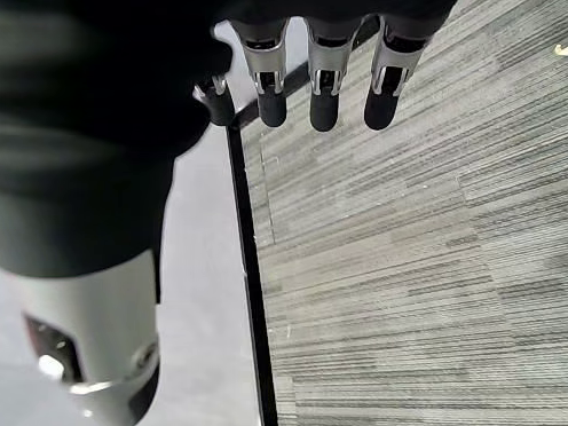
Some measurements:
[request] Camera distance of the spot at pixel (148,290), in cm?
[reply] roughly 8.2 centimeters
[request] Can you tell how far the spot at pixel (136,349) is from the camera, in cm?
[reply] roughly 8.5 centimeters
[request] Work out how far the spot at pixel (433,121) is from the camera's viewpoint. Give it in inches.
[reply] roughly 28.8 inches
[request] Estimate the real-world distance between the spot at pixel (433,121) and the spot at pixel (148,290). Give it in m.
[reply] roughly 0.761 meters
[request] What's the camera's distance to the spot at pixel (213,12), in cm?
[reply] roughly 6.0 centimeters
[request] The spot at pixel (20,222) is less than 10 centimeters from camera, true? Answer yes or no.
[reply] yes
